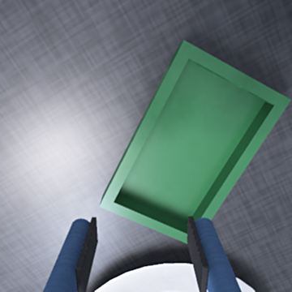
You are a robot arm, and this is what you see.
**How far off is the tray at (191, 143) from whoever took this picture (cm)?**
Approx. 19.3 cm

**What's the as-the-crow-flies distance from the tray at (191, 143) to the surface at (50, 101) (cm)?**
Approx. 10.3 cm

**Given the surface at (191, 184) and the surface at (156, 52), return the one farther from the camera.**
The surface at (191, 184)

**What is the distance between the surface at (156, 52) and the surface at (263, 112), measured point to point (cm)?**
Approx. 8.2 cm

